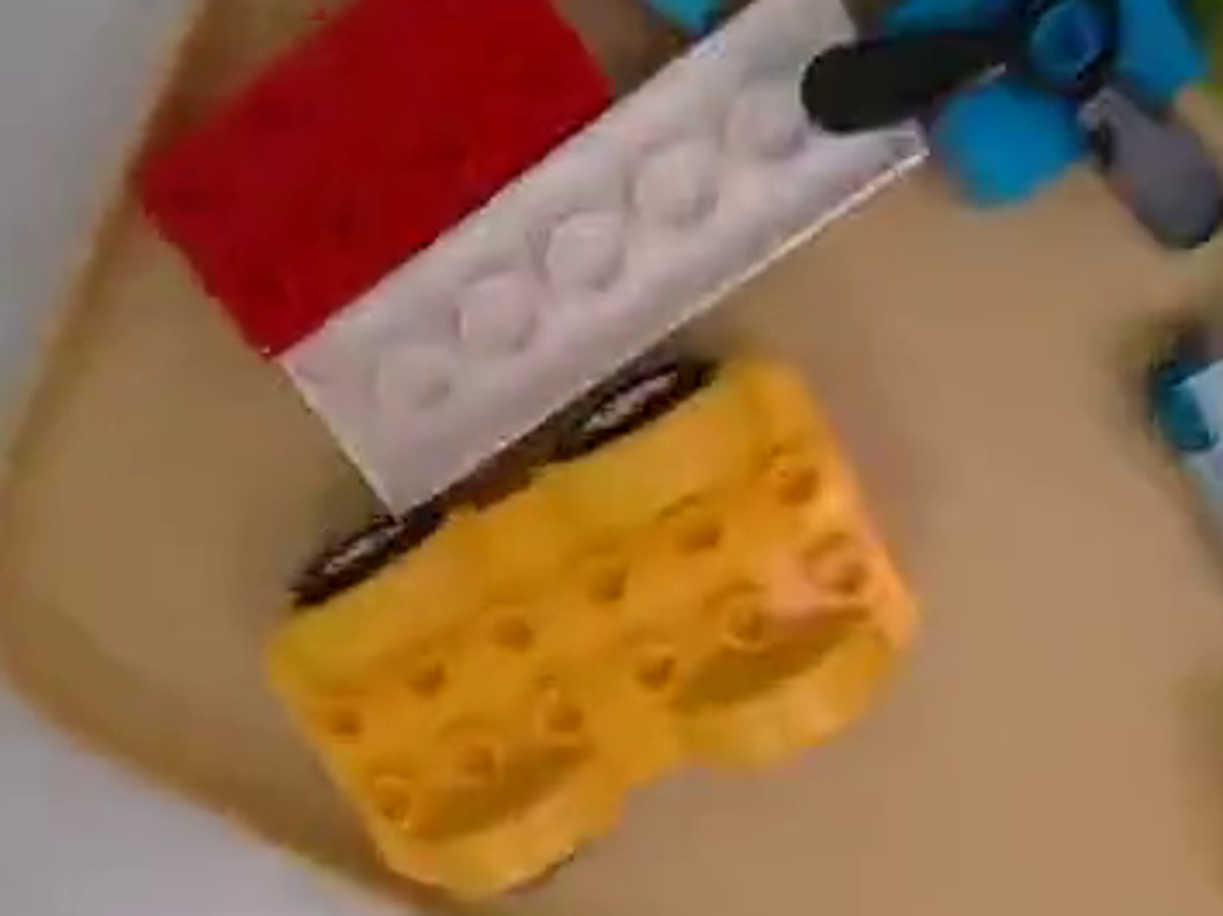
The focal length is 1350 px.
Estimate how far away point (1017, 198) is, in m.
0.195
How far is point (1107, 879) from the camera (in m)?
0.249
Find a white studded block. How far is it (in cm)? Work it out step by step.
Position in the image: (699, 178)
Opposite edges: (548, 160), (672, 330)
Size in the image = √((672 − 548)² + (330 − 160)²) = 210 px
Physical size ≈ 3.2 cm
Depth = focal length × physical size / size in the image = 1350 × 3.2 / 210 = 20.6 cm
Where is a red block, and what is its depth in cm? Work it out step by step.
Position in the image: (447, 77)
Opposite edges: (305, 42), (451, 226)
Size in the image = √((451 − 305)² + (226 − 42)²) = 235 px
Physical size ≈ 3.4 cm
Depth = focal length × physical size / size in the image = 1350 × 3.4 / 235 = 19.5 cm
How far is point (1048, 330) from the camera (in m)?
0.218
